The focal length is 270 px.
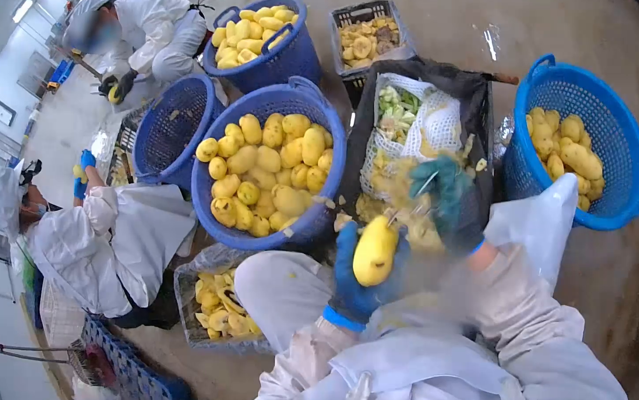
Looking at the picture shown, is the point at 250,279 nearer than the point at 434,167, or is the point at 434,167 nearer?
the point at 434,167

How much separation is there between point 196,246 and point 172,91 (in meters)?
0.69

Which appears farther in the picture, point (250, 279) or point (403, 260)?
point (250, 279)

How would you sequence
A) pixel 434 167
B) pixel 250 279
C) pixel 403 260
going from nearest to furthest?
pixel 434 167, pixel 403 260, pixel 250 279

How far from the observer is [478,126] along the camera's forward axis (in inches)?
22.51

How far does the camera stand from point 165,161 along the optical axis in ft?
3.55

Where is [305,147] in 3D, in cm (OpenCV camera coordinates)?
(-3.9, -14.5, 73.7)

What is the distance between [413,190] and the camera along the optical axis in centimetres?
34.9

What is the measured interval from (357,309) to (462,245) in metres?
0.17

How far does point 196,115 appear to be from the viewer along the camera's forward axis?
1.13 m

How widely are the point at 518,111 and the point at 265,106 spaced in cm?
68.5

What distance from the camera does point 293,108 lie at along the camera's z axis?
76.5 centimetres

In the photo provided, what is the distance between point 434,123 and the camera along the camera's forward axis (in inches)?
24.91

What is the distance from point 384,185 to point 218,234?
46.0cm

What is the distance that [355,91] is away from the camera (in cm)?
89.9

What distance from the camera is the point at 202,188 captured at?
0.73 meters

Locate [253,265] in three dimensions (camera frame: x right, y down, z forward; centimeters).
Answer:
(-12.4, 12.3, 48.8)

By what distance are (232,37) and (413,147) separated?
79.3cm

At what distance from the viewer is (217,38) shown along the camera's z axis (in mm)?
920

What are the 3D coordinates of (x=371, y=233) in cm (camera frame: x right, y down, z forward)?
(7.3, 4.8, 37.8)

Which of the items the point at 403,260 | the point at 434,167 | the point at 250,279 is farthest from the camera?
the point at 250,279

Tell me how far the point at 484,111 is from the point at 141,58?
48.28 inches
